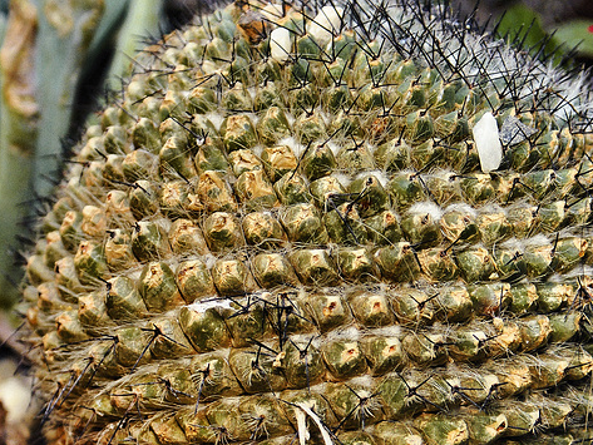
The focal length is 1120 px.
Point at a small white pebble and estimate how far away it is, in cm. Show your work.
Location: (488, 143)
Edges: (484, 114), (492, 171)
Size in the image = sqrt((492 - 484)^2 + (171 - 114)^2) = 58 px
Physical size ≈ 1.4 cm
Distance = focal length * physical size / size in the image = 1120 * 1.4 / 58 = 27.0 cm
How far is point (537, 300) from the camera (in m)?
0.274
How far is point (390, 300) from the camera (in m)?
0.266
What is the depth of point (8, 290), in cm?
34.4
